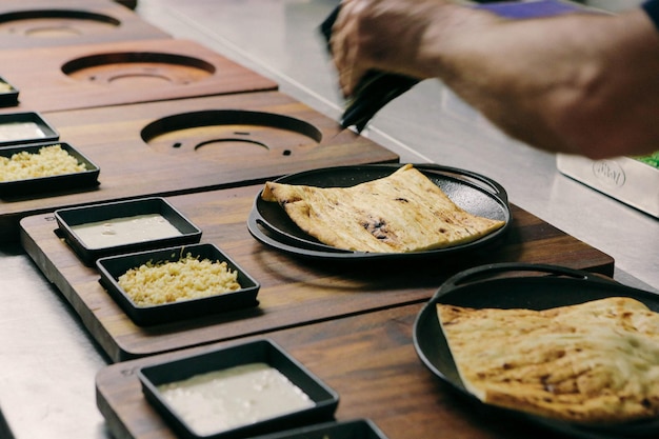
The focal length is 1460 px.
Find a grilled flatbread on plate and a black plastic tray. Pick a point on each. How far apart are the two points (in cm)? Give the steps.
Grilled flatbread on plate: at (381, 215), depth ≈ 126.3 cm
Black plastic tray: at (351, 176), depth ≈ 138.1 cm
Offset in the image plane ≈ 4.5 cm
Depth offset = 138.1 - 126.3 = 11.8 cm
Distance = sqrt(offset in the image plane^2 + depth offset^2) = sqrt(4.5^2 + 11.8^2) = 12.6 cm
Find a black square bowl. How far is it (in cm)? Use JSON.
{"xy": [178, 306], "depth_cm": 111.4}
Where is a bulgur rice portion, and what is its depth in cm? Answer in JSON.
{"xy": [178, 281], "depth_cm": 114.4}
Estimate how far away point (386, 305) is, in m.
1.152
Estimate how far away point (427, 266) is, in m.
1.222
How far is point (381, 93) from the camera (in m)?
1.150
